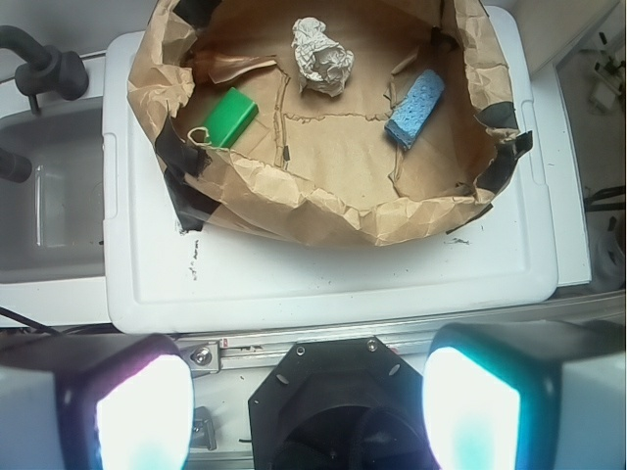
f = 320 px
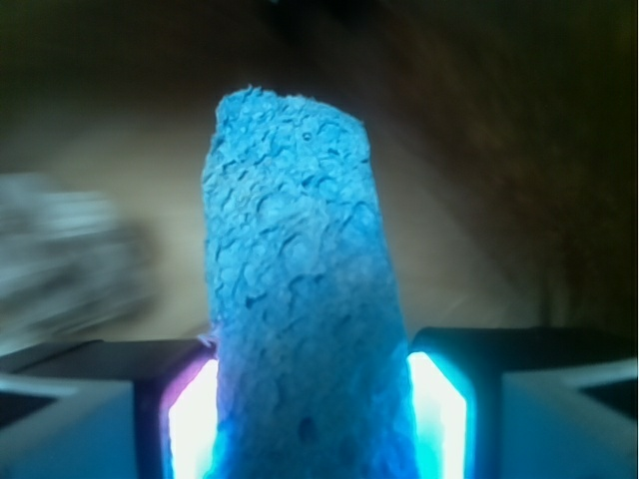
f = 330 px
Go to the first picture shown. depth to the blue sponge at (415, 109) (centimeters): 27.2
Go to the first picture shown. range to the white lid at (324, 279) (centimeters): 28.1
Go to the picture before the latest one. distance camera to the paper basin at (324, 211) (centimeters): 17.9
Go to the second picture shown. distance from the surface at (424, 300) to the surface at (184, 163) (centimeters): 9.3
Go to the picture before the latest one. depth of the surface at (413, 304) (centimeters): 27.8
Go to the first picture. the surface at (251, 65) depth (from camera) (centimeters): 29.5
